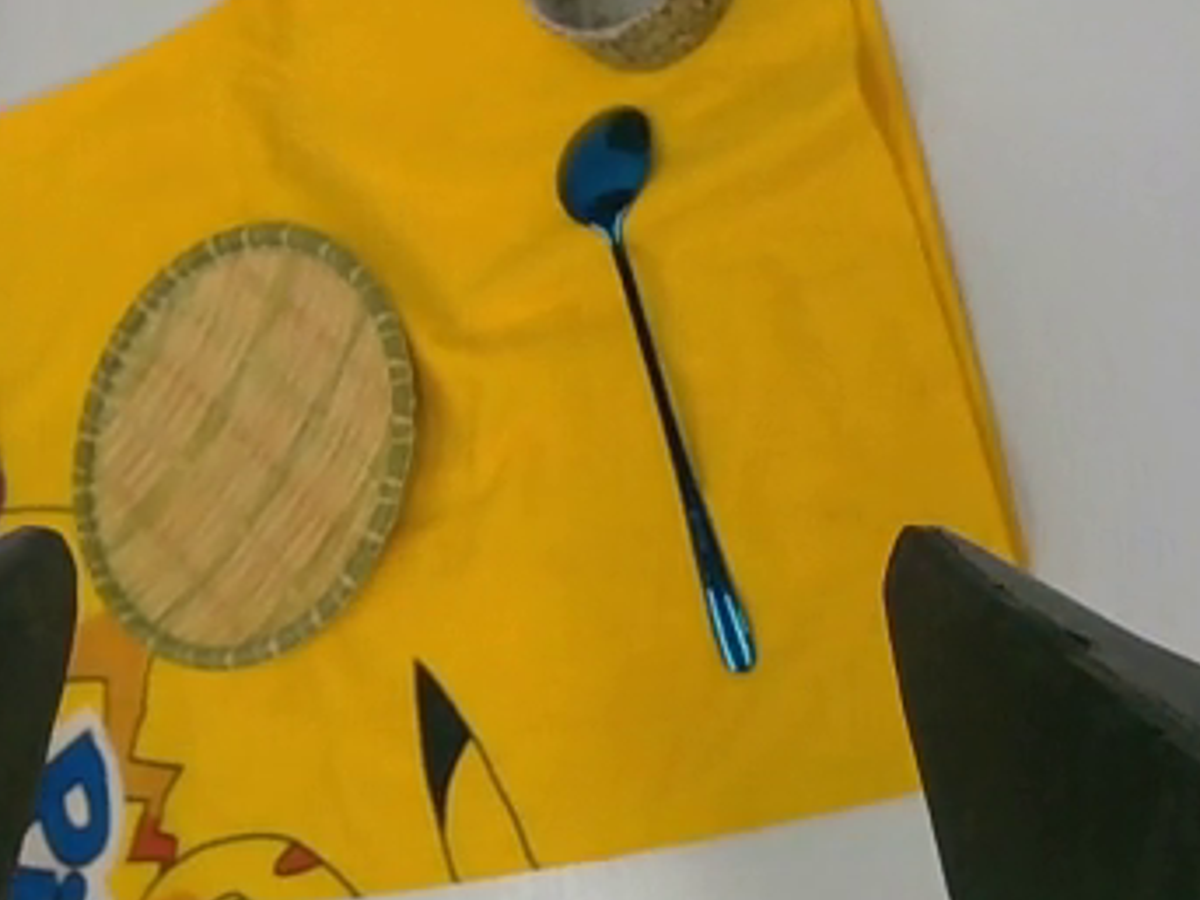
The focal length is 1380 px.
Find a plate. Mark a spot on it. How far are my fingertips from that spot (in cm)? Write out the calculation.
Where the fingertips would meet: pixel (476, 555), depth ≈ 14.9 cm
Plate: pixel (239, 439), depth ≈ 56.0 cm
Forward = object depth - fingertip depth = 56.0 - 14.9 = 41.1 cm
Right of the fingertips ≈ -10.7 cm
Down from the fingertips ≈ 0.8 cm
Straight-line distance = √(forward² + right² + down²) = √(41.1² + (-10.7)² + 0.8²) = 42.5 cm
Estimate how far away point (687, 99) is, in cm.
48.6
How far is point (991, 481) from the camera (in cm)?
40.1
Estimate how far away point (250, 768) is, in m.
0.53
